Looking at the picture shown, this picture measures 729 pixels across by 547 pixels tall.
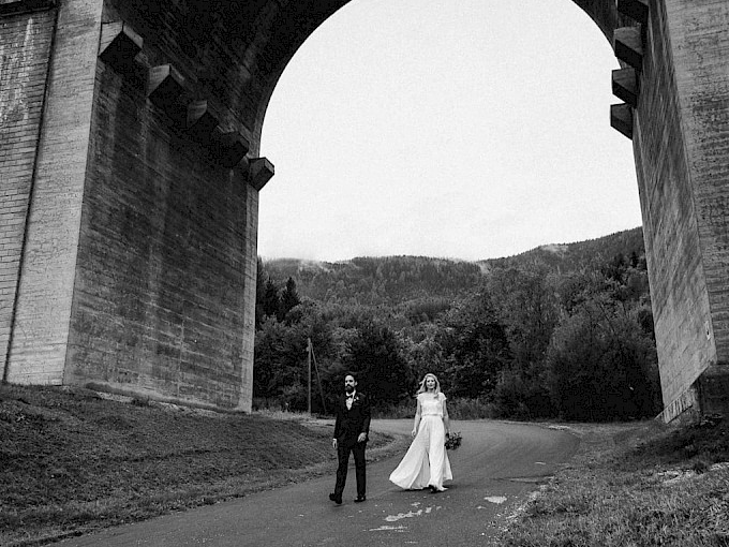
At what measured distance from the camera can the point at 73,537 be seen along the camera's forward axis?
6724mm

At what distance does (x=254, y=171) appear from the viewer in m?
18.6

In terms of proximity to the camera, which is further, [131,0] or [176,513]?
[131,0]

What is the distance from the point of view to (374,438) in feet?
69.5

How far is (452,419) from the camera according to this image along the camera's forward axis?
38.0m

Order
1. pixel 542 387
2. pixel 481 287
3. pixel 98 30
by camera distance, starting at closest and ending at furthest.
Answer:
pixel 98 30
pixel 542 387
pixel 481 287

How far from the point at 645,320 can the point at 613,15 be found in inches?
1159

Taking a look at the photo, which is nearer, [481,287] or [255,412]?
[255,412]

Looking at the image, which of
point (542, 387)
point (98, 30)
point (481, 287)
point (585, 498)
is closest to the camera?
point (585, 498)

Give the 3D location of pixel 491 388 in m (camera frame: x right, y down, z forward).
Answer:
(8.40, 7.59, 47.07)

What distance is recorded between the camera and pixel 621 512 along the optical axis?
482 cm

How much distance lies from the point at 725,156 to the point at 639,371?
77.3 feet

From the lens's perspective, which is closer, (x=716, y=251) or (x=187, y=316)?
(x=716, y=251)

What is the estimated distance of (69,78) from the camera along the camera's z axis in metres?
13.3

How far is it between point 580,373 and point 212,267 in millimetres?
20069

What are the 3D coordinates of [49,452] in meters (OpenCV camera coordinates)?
(-4.02, 2.28, 9.37)

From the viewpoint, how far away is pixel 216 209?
17.1 metres

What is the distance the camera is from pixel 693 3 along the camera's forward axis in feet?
32.6

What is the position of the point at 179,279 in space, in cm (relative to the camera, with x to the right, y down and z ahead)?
(-393, 12, 1534)

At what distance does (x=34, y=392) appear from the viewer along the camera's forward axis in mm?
11090

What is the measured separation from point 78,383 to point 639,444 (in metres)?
8.79

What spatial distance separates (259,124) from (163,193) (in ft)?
16.9

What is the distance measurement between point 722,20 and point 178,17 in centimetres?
1116
